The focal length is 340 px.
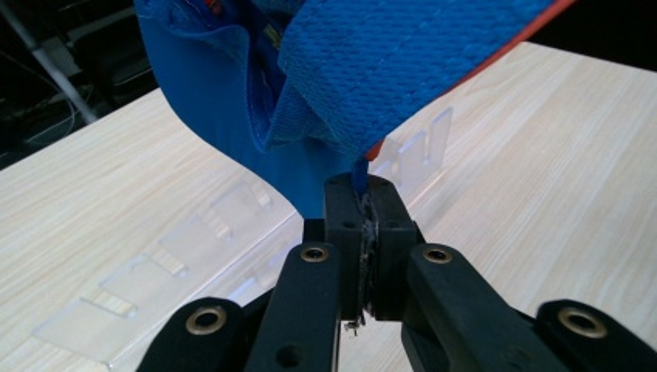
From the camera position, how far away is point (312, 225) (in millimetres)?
93

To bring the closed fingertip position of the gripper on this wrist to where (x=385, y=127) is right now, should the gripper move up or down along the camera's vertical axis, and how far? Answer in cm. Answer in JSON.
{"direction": "up", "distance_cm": 2.1}

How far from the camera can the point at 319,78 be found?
81 millimetres

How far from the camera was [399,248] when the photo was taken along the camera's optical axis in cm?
8.1

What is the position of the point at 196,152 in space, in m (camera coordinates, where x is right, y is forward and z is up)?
(-0.145, 0.367, 0.037)

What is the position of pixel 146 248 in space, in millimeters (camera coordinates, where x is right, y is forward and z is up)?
(-158, 291, -54)

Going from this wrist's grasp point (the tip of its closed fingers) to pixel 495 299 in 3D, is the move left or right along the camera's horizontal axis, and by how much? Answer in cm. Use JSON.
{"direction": "right", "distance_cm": 2.0}

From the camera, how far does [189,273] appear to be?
0.239 metres

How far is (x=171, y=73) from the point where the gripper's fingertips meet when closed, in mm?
107

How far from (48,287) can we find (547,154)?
1.460 ft

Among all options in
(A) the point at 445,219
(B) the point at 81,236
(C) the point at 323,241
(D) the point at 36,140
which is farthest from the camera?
(D) the point at 36,140

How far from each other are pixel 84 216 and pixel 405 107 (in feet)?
1.173

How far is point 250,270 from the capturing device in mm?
260

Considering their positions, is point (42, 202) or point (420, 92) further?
point (42, 202)

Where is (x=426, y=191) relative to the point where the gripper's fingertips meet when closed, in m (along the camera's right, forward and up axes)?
(0.076, 0.179, 0.003)

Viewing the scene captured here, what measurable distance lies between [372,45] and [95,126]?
18.41 inches

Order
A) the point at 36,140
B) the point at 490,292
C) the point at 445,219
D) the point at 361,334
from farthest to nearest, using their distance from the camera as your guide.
the point at 36,140 > the point at 445,219 > the point at 361,334 > the point at 490,292

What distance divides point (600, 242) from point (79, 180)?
1.582ft

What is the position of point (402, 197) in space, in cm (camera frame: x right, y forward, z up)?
(6.2, 28.4, -1.0)

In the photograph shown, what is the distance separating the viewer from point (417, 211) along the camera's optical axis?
280mm

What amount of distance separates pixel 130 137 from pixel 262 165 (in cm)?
31.0

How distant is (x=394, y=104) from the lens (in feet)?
0.254

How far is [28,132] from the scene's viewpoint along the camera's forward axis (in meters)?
1.595

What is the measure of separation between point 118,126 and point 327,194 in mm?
422

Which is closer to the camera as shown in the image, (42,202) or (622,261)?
(622,261)

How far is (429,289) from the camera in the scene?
0.063m

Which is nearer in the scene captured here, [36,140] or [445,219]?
[445,219]
